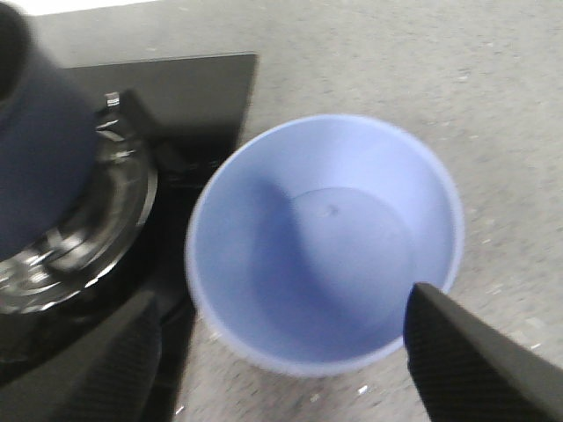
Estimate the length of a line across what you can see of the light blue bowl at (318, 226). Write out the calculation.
True span ≈ 15.7 cm
Opposite edges: (232, 348), (412, 136)
Span in the image = sqrt((412 - 232)^2 + (348 - 136)^2) = 278 px
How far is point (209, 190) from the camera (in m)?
0.261
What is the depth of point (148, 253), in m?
0.332
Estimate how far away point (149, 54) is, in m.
0.453
